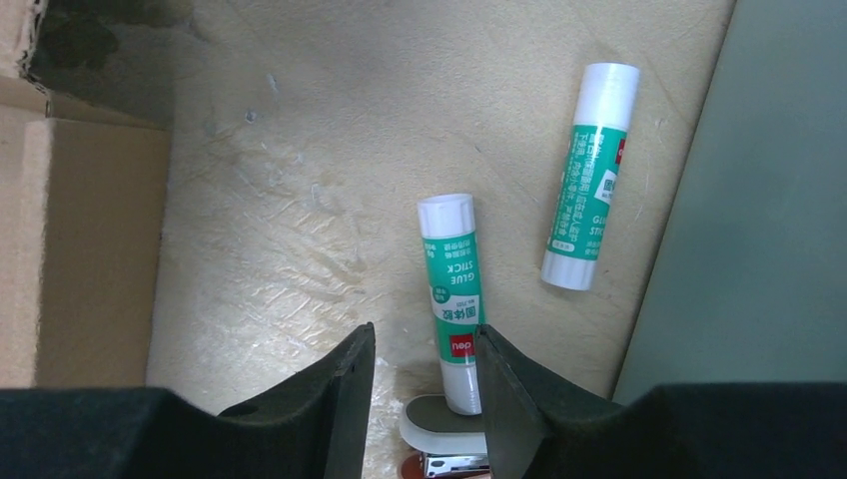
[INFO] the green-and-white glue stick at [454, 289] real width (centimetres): 1.8
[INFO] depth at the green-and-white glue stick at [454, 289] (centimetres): 15.2
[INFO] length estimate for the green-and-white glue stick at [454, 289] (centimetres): 8.3
